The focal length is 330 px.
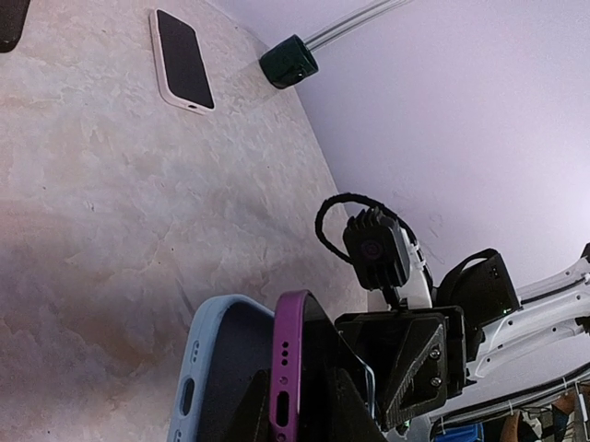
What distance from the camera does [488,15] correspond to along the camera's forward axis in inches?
22.55

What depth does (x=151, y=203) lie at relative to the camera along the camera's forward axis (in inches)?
9.28

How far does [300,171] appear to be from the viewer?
53.5cm

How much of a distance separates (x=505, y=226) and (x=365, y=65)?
19.45 inches

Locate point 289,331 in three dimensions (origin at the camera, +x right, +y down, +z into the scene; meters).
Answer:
(-0.002, 0.028, 0.079)

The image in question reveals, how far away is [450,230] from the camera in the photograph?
0.66m

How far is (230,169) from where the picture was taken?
35.4 centimetres

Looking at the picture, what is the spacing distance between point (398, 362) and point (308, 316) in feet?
0.37

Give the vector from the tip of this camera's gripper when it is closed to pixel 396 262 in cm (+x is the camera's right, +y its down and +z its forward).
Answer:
(6.4, -2.4, 11.0)

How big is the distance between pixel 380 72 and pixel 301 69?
254mm

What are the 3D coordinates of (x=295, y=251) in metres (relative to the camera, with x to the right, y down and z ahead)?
(-0.001, 0.039, 0.413)

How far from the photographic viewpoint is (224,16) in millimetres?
529

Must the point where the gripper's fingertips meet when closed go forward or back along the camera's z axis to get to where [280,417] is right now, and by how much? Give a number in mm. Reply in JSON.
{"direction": "back", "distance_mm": 26}

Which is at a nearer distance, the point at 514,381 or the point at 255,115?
the point at 255,115

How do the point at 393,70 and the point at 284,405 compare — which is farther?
the point at 393,70

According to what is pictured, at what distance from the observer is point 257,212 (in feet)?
1.22

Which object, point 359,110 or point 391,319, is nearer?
point 391,319

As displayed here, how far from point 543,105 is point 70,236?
817 mm

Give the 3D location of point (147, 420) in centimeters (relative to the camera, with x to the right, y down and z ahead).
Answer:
(-9.1, 12.1, 15.8)

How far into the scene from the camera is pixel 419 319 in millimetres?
196

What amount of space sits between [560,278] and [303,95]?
0.70 meters

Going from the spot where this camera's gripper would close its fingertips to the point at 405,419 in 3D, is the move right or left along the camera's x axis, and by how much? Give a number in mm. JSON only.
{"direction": "right", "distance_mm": 60}

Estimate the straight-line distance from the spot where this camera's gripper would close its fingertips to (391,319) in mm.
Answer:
140

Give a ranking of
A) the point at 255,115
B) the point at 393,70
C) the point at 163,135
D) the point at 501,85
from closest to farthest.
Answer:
the point at 163,135
the point at 255,115
the point at 501,85
the point at 393,70

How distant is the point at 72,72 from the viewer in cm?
19.7

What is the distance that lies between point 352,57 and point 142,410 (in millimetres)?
811

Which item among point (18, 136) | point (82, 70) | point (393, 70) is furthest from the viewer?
point (393, 70)
